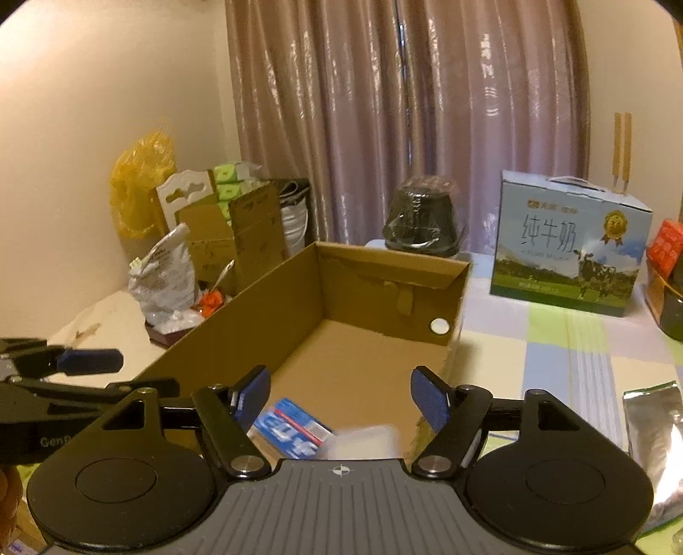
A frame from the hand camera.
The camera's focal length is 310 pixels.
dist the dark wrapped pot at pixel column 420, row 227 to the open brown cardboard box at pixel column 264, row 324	26.8 cm
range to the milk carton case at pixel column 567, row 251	40.9 cm
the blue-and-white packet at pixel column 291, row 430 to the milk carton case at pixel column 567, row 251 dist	47.0 cm
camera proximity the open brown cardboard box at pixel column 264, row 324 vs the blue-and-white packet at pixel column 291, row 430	the blue-and-white packet
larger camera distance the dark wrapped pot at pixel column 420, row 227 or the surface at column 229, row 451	the dark wrapped pot at pixel column 420, row 227
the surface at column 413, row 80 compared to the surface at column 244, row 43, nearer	the surface at column 413, row 80
